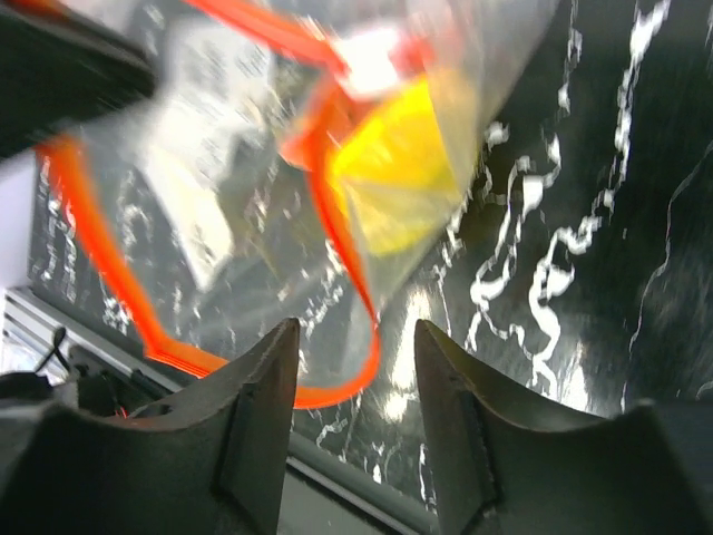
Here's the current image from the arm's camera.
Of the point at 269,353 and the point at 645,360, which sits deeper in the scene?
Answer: the point at 645,360
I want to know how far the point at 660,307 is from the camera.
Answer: approx. 10.2 inches
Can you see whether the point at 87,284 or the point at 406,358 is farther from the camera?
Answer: the point at 87,284
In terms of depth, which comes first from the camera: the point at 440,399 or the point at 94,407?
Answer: the point at 440,399
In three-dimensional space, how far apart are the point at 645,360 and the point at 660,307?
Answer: approx. 1.3 inches
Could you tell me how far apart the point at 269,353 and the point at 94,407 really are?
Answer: approx. 20.0 inches
